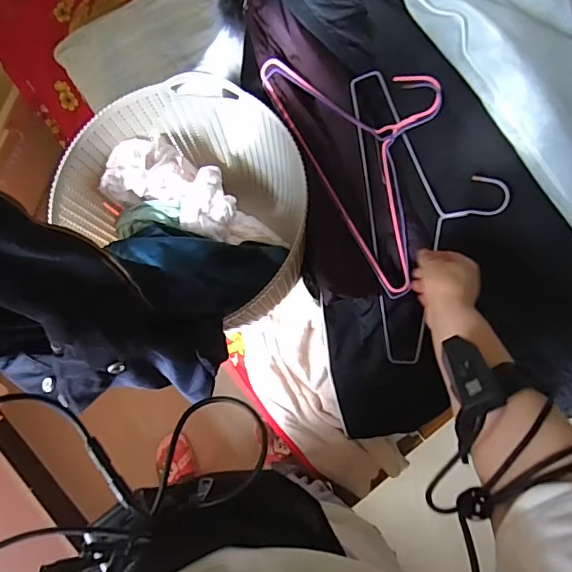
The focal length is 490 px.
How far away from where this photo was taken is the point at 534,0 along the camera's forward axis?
614mm

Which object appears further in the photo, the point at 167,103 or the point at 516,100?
the point at 167,103

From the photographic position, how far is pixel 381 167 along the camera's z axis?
2.285 ft

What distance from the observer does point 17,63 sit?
1.017 meters

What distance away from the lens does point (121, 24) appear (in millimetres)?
1021

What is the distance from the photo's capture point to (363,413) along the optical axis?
2.902ft

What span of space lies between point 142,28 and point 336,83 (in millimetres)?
545

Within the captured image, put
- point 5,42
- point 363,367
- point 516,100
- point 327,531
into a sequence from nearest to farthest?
point 327,531 < point 516,100 < point 363,367 < point 5,42

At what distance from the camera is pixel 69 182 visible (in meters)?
0.730

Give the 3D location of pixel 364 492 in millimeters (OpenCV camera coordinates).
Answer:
(149, 393, 931)

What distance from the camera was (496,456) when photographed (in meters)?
0.399

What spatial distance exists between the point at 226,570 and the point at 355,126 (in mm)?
574

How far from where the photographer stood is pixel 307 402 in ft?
2.974

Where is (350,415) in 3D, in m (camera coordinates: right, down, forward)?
(0.115, 0.232, 0.876)

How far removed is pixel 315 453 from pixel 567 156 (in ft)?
2.071

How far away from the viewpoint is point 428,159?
66.8cm

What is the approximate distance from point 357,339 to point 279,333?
0.592ft

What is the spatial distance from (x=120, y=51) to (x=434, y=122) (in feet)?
2.320

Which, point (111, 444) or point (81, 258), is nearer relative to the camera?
point (81, 258)

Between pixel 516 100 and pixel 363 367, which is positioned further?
pixel 363 367

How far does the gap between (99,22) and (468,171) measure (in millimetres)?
836

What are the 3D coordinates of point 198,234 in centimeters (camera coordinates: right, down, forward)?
(-15.1, -8.9, 84.5)

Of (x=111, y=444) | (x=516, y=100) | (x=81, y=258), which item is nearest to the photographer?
(x=81, y=258)
